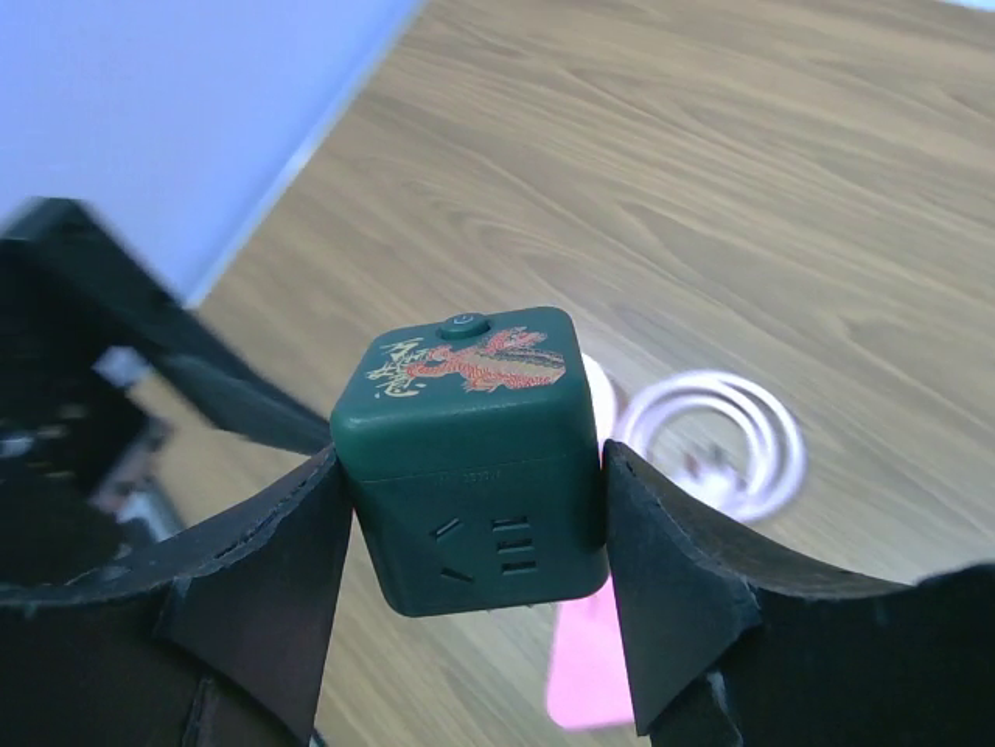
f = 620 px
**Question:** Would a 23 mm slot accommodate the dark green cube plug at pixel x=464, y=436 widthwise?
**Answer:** no

